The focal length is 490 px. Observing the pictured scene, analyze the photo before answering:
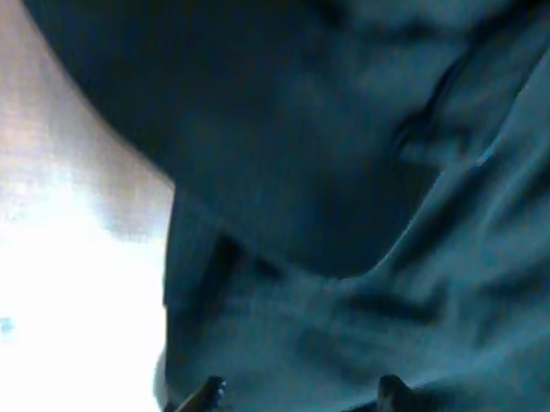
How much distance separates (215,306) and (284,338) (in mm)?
26

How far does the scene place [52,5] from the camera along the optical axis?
0.149 metres

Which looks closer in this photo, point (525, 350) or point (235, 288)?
point (235, 288)

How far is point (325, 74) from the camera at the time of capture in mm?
156

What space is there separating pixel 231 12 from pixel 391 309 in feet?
0.377

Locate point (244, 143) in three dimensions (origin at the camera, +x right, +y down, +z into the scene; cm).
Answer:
(-0.9, -1.9, 15.5)

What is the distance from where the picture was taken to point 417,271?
0.580ft

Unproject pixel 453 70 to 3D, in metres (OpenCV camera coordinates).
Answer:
(0.059, -0.045, 0.162)

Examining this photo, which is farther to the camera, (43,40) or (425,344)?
(425,344)

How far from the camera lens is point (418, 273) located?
177mm

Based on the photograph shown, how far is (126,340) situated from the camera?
0.171 m

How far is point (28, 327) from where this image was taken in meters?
0.164

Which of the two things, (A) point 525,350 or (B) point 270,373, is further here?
(A) point 525,350

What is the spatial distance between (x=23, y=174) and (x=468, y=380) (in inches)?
7.15

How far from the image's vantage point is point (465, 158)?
6.43 inches

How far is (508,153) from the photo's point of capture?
174 millimetres

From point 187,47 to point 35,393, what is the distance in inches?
4.93

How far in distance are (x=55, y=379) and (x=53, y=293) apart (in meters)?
0.031

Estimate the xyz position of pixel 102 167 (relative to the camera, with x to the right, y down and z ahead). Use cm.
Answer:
(-5.6, -1.2, 16.1)

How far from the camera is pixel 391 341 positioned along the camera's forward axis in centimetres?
17.9

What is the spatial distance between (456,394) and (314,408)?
62mm
